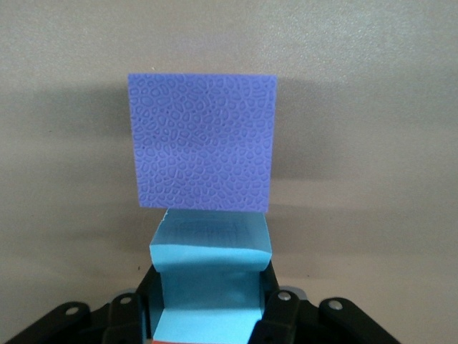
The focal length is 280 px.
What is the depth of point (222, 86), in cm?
11.2
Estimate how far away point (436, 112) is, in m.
0.167
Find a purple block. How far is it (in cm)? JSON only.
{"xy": [202, 127], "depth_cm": 11.8}
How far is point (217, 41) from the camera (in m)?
0.162
